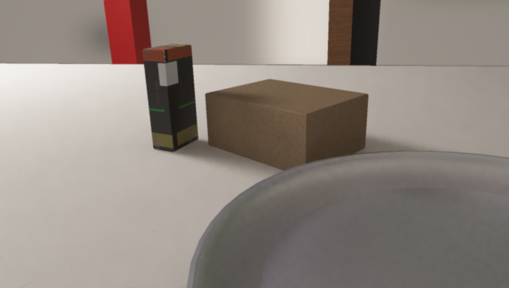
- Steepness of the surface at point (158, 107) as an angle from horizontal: 90°
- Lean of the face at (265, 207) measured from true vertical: 67°
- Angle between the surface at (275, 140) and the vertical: 0°
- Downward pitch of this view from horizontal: 19°
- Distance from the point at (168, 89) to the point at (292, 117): 10 cm
